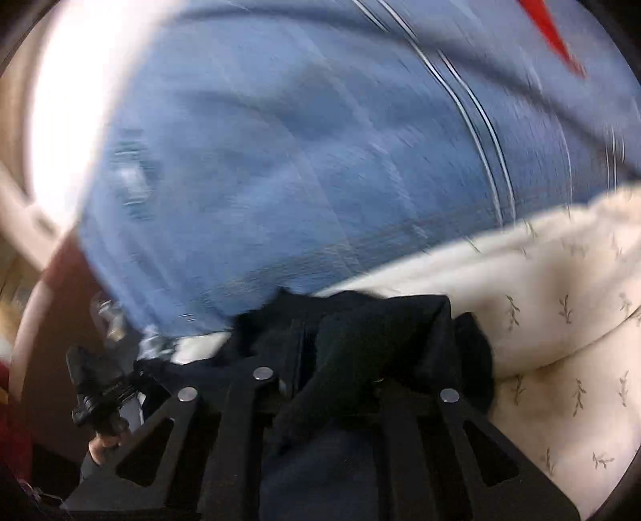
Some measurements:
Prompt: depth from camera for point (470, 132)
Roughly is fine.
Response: 16 centimetres or so.

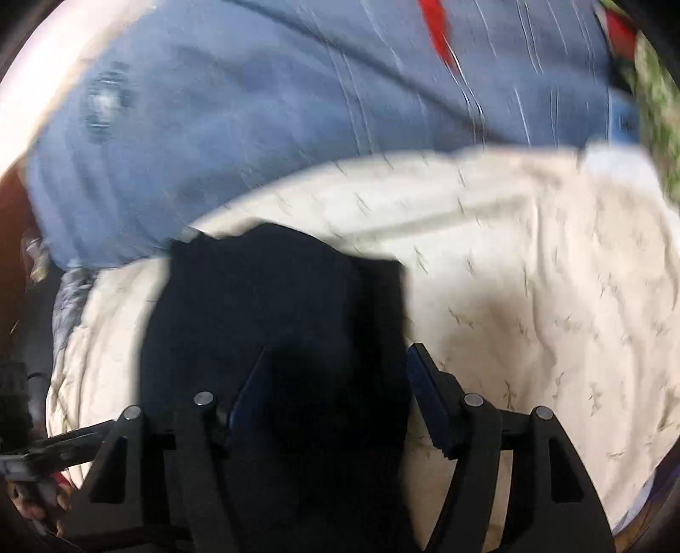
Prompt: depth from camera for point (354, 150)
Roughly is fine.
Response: 32 centimetres or so.

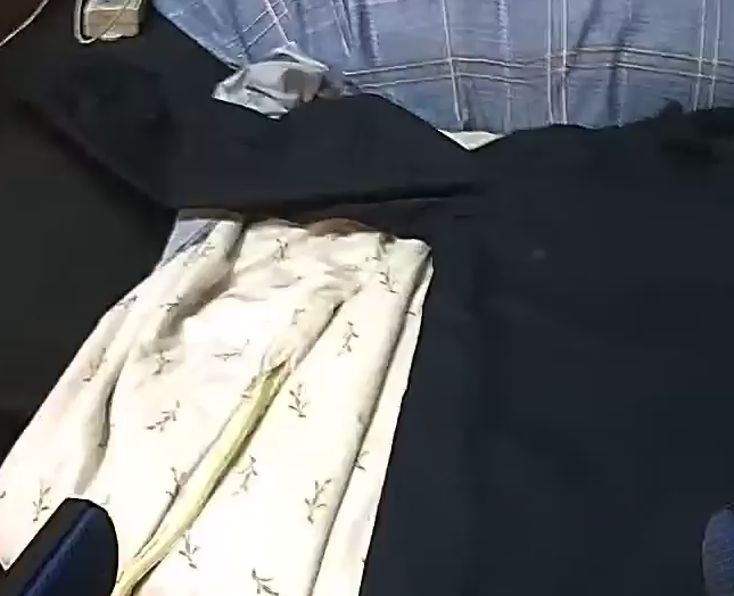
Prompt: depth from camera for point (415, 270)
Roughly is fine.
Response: 42 centimetres or so.

